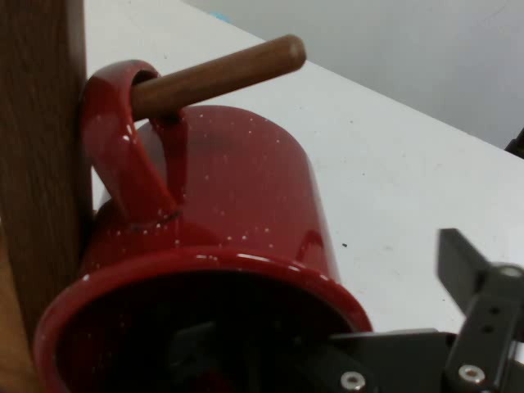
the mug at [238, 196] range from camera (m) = 0.143
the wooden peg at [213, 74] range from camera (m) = 0.129
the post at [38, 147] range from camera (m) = 0.130
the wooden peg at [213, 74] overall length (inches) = 1.9
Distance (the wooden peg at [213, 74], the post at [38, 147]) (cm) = 4.9
